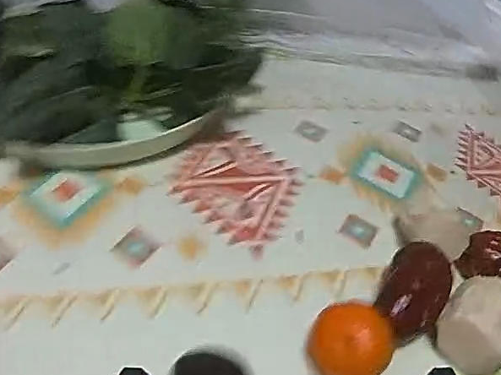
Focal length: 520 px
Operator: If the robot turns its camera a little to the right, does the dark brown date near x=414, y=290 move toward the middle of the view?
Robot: Yes
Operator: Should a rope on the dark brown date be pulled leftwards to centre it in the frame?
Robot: Yes
